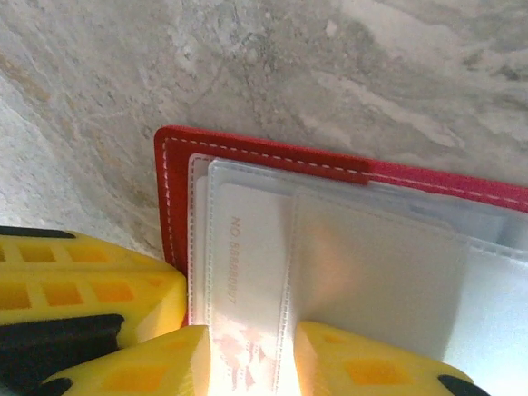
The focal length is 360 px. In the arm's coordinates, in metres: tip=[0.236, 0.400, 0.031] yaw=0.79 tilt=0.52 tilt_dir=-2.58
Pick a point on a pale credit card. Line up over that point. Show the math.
Pale credit card: at (249, 251)
Where the gripper would land: (264, 327)
Offset right in the image ≈ -0.004 m
Offset up in the image ≈ 0.023 m
Image right, in the arm's axes = (cos(yaw), sin(yaw)) = (cos(0.79), sin(0.79)) = (0.704, 0.710)
Image up, in the arm's axes = (-sin(yaw), cos(yaw)) = (-0.710, 0.704)
Move = offset right * image right + offset up * image up = -0.004 * (0.704, 0.710) + 0.023 * (-0.710, 0.704) = (-0.019, 0.013) m
New position = tip + move = (0.236, 0.400) + (-0.019, 0.013) = (0.217, 0.413) m
Length of the move = sqrt((-0.019)^2 + 0.013^2) = 0.023 m
Lined up before moving (within 0.02 m)? 0.023 >= 0.02, so no
